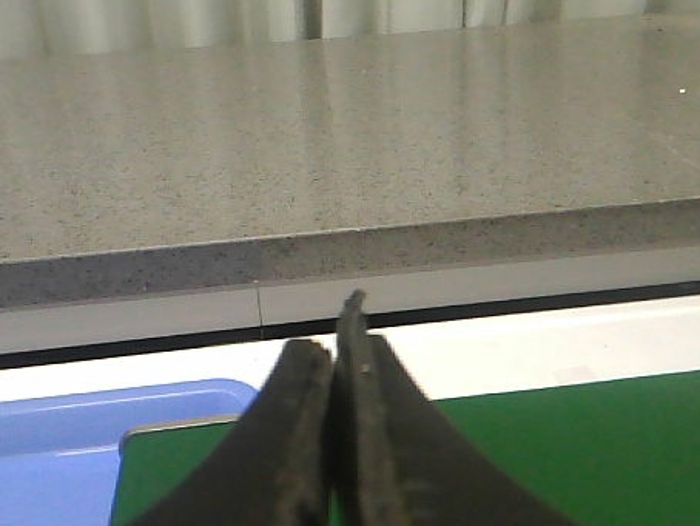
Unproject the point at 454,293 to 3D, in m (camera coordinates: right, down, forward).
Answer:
(0.086, 0.025, 0.633)

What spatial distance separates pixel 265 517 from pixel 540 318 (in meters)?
0.59

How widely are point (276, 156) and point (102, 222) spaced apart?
18.9 cm

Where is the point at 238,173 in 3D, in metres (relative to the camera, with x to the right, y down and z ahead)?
(-0.103, -0.083, 0.693)

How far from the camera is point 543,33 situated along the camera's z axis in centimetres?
111.4

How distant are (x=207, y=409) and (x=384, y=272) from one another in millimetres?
178

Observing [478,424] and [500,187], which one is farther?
[500,187]

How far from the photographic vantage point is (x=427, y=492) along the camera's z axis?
7.6 centimetres

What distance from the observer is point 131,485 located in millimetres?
398

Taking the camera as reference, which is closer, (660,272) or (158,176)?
(660,272)

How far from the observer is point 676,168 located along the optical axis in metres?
0.65

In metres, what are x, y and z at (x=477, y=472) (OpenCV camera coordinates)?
(0.013, 0.021, 0.080)

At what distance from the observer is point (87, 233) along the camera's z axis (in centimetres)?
59.5

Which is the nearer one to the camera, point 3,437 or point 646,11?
point 3,437

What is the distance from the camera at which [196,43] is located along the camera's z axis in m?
1.13

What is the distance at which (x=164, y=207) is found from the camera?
24.83 inches

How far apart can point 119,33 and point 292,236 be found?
0.71m

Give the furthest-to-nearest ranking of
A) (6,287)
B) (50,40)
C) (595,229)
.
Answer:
1. (50,40)
2. (595,229)
3. (6,287)

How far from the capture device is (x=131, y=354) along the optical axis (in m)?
0.62

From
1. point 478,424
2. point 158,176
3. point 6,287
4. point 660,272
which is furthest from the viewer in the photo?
point 158,176

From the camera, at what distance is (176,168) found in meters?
0.71

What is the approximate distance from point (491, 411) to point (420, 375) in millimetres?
150

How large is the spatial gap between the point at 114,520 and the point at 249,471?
1.106 ft
